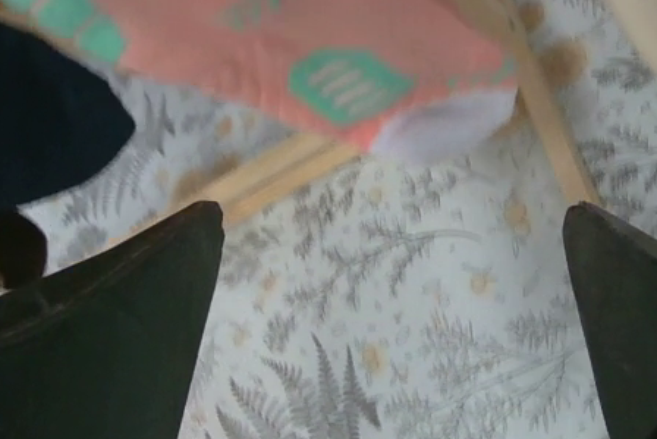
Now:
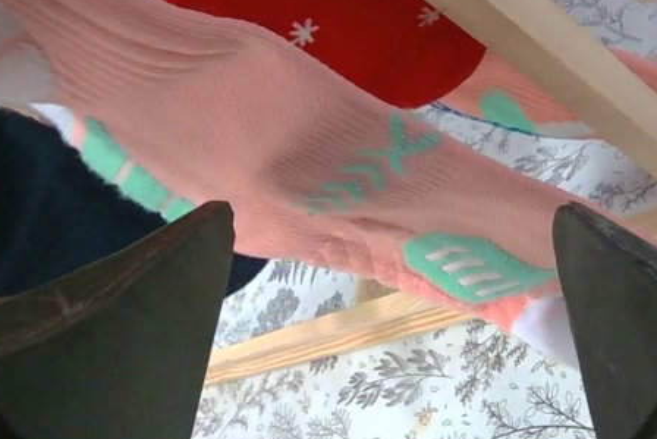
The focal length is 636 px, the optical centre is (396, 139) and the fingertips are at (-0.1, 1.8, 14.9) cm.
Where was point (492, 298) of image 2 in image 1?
[356, 119]
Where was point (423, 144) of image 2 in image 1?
out of view
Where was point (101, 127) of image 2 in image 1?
out of view
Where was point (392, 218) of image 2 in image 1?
[289, 34]
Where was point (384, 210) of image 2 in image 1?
[287, 23]
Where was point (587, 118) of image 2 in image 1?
out of view
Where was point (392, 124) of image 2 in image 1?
out of view
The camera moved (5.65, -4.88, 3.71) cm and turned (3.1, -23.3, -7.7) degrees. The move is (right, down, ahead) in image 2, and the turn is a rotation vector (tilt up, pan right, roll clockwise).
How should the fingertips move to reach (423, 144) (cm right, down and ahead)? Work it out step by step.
In image 1: out of view, so can't triangulate
Estimated depth ≈ 15.5 cm
Right of the camera = (x - centre x) · depth / focal length = (423 - 396) · 15.5 / 636 = 0.7 cm
Down from the camera = (y - centre y) · depth / focal length = (144 - 139) · 15.5 / 636 = 0.1 cm
From the fingertips = (right, down, depth) - fingertips = (0.7, 0.1, 15.5) - (-0.1, 1.8, 14.9) = (0.8, -1.7, 0.6) cm
Between the fingers? no
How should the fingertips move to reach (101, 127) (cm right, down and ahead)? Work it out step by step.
In image 1: out of view, so can't triangulate
Estimated depth ≈ 14.2 cm
Right of the camera = (x - centre x) · depth / focal length = (101 - 396) · 14.2 / 636 = -6.6 cm
Down from the camera = (y - centre y) · depth / focal length = (127 - 139) · 14.2 / 636 = -0.3 cm
From the fingertips = (right, down, depth) - fingertips = (-6.6, -0.3, 14.2) - (-0.1, 1.8, 14.9) = (-6.5, -2.1, -0.7) cm
Between the fingers? no
